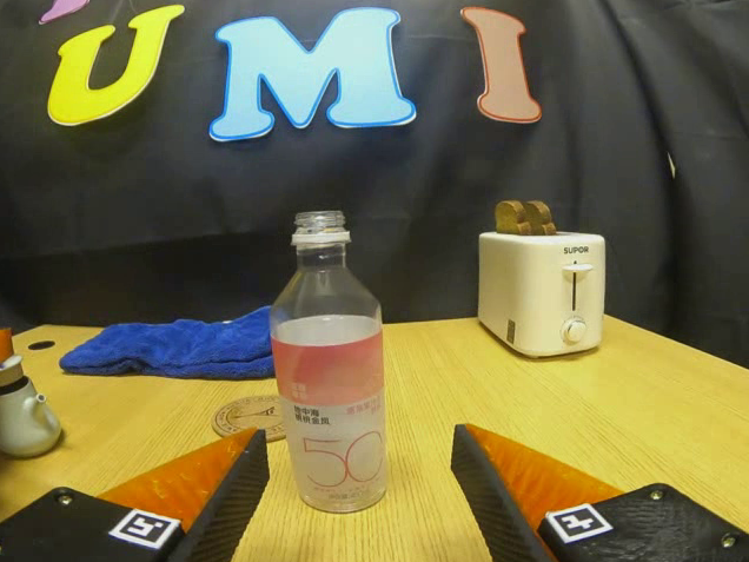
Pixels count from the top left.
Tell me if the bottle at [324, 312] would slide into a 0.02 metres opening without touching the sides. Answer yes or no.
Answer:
no
